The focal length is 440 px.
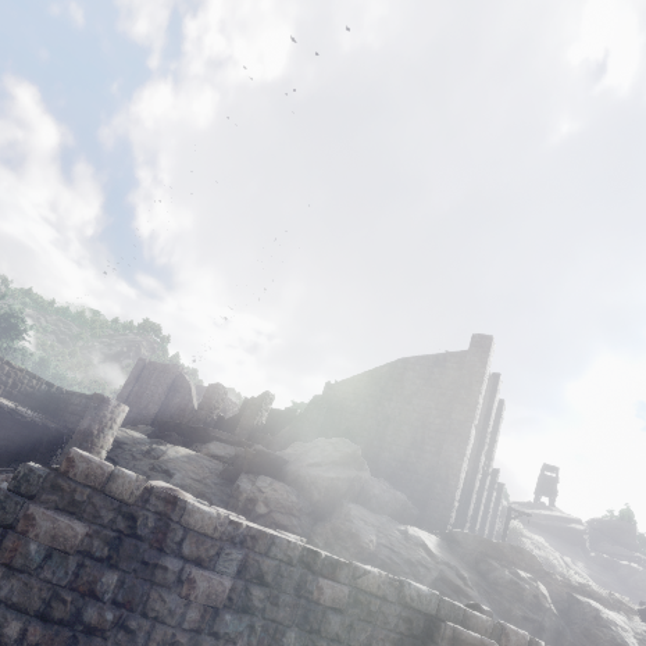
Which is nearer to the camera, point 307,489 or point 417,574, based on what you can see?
point 417,574

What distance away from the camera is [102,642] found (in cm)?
521

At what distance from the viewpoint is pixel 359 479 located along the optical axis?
21.1 meters

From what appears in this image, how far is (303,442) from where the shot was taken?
29.8 metres

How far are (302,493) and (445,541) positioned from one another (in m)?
6.99

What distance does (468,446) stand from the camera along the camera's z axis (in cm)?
2620

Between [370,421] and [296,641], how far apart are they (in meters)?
23.3

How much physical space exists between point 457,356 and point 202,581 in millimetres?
25777

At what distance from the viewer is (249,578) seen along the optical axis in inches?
246

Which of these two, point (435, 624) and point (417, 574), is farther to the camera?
point (417, 574)

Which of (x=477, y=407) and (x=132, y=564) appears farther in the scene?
(x=477, y=407)

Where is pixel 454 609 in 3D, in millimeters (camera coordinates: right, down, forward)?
(2333, 5151, 7677)

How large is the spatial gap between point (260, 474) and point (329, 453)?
390 cm

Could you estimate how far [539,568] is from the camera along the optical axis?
2049 cm

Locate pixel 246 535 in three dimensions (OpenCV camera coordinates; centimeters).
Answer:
(-117, 327, 640)

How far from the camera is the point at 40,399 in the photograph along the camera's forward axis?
2247 cm

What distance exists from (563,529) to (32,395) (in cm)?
7856

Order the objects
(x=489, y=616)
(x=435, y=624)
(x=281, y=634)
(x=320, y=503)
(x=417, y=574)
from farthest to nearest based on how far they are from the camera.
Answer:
1. (x=320, y=503)
2. (x=417, y=574)
3. (x=489, y=616)
4. (x=435, y=624)
5. (x=281, y=634)

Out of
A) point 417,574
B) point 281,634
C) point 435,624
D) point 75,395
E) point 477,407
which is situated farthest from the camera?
point 477,407

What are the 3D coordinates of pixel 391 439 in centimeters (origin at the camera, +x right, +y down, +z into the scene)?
(423, 763, 2801)

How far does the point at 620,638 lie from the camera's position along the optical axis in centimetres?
1709

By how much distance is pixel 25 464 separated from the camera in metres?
5.37

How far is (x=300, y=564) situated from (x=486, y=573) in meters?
16.0
